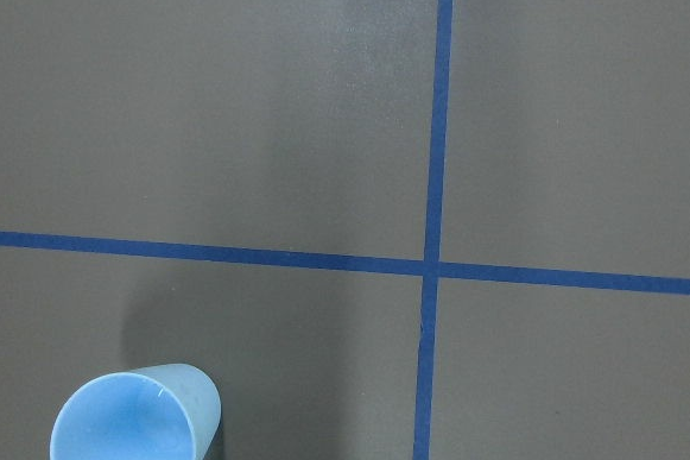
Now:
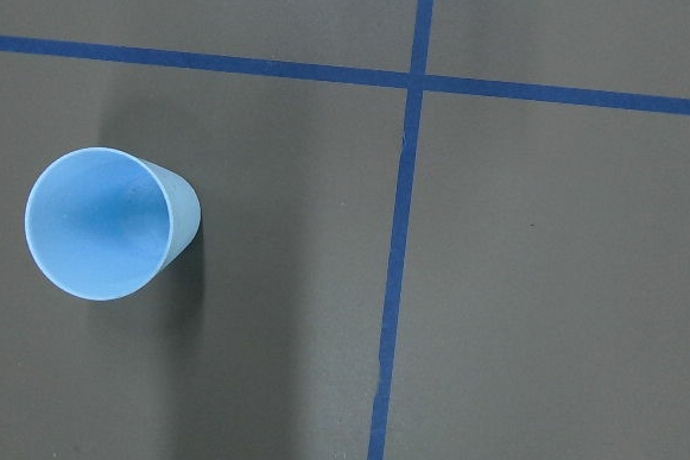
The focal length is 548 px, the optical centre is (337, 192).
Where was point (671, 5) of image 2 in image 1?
[675, 188]
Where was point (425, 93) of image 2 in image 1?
[441, 280]
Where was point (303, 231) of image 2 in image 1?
[324, 423]
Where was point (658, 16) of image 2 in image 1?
[663, 199]
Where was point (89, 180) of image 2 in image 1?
[112, 389]
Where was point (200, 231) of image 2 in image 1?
[220, 425]
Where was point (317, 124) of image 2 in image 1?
[335, 313]
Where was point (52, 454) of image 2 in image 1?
out of view
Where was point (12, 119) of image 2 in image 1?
[37, 314]
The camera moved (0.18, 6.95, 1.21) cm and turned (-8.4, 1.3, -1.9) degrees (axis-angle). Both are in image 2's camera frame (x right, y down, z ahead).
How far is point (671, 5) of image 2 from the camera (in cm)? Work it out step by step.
Same point in image 1: (675, 188)
Lens distortion: small
With the camera's turn undone = (675, 188) rotated by (8.4, -1.3, 1.9) degrees = (663, 119)
Parallax in y = 119 − 5 = 114 px
Pixels from centre = 119 − 192 = -73 px
Depth = (focal length × move down − pixels from centre × move ahead) / parallax = (548 × 6.95 − (-73) × 1.21) / 114 = (3808.6 − (-88.33)) / 114 = 3896.93 / 114 = 34.2 cm
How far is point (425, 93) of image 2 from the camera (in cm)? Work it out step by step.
Same point in image 1: (441, 280)
Lens distortion: small
With the camera's turn undone = (441, 280) rotated by (8.4, -1.3, 1.9) degrees = (425, 202)
Parallax in y = 202 − 93 = 109 px
Pixels from centre = 202 − 192 = 10 px
Depth = (focal length × move down − pixels from centre × move ahead) / parallax = (548 × 6.95 − 10 × 1.21) / 109 = (3808.6 − 12.1) / 109 = 3796.5 / 109 = 34.8 cm
